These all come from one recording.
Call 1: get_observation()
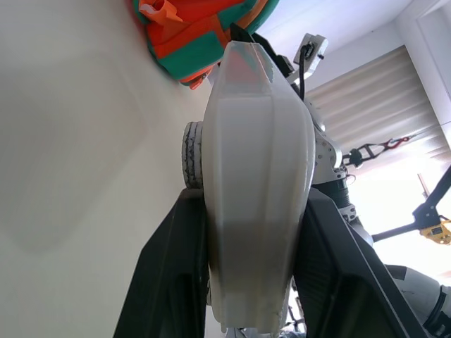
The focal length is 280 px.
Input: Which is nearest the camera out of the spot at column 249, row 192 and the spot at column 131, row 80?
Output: the spot at column 249, row 192
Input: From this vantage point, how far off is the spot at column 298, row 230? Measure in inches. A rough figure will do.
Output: about 3 inches
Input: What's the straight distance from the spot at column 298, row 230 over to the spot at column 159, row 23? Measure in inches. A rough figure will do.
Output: about 15 inches
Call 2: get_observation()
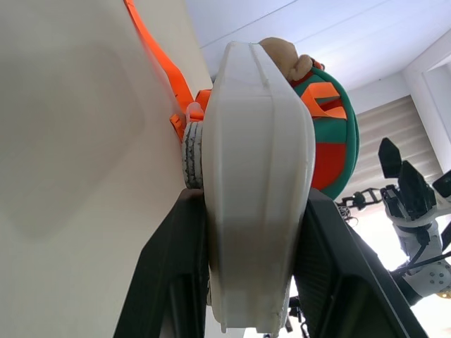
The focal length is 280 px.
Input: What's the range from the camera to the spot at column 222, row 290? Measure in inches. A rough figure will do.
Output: about 3 inches
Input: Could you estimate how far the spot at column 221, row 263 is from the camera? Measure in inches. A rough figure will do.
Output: about 3 inches
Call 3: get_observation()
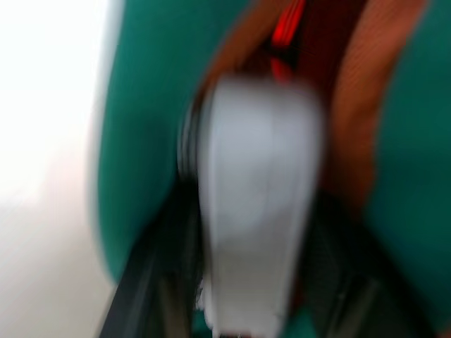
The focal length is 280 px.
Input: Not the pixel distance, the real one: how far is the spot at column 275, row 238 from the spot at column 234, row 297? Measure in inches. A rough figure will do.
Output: about 1 inch
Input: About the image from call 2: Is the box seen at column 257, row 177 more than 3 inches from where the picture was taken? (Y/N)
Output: N
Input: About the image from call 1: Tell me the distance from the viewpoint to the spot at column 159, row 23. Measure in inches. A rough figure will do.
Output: about 15 inches
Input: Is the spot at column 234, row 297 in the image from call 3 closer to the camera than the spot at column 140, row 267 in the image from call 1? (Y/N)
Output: N
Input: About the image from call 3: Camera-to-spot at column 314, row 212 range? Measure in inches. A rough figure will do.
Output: about 3 inches
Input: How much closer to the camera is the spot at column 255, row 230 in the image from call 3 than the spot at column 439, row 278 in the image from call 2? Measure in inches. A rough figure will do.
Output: 13 inches
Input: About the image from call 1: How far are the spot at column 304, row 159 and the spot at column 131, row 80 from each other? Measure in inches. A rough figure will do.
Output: about 12 inches
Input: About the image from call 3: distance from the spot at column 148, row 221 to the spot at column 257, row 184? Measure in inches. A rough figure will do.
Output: about 1 inch
